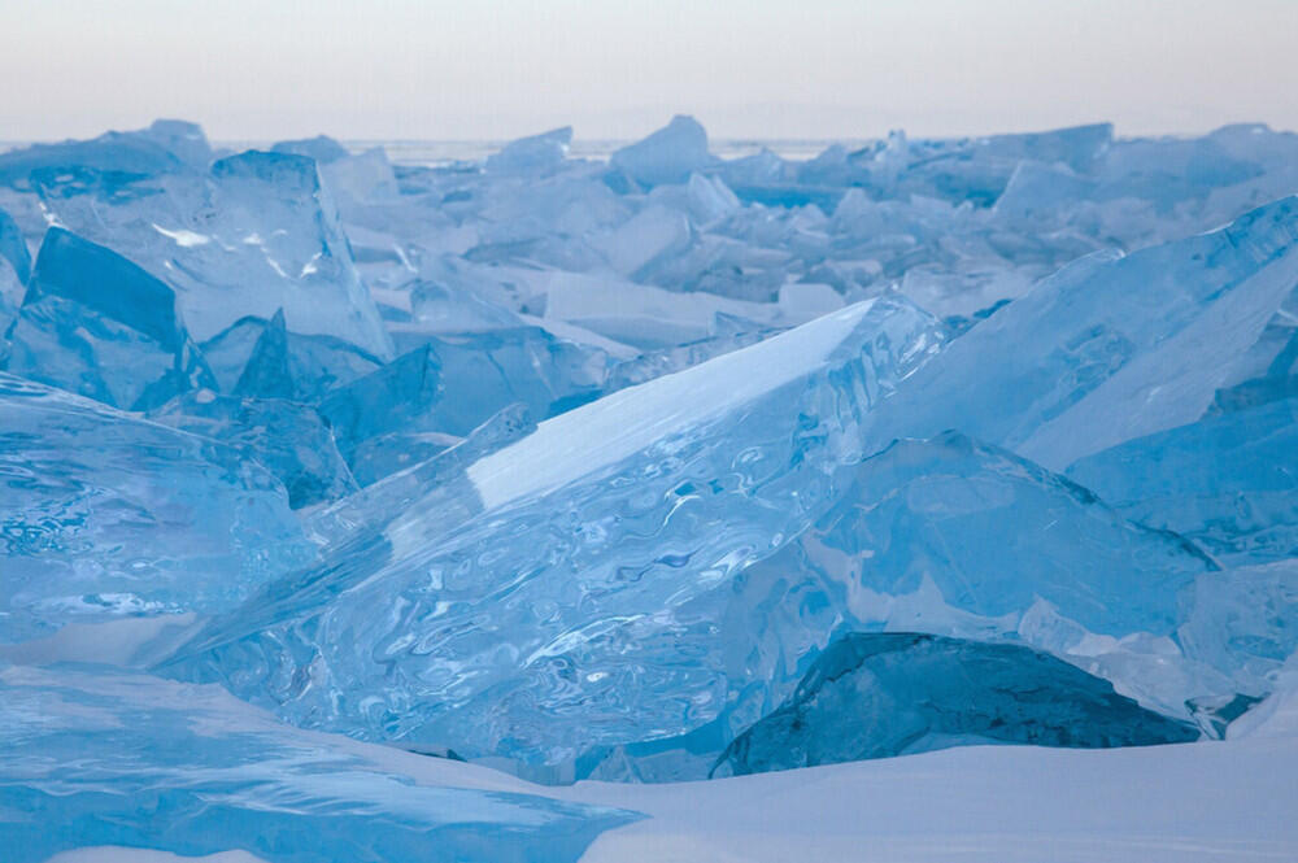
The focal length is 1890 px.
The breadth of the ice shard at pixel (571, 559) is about 0.48m.
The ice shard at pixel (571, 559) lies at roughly 2.73m from the camera.
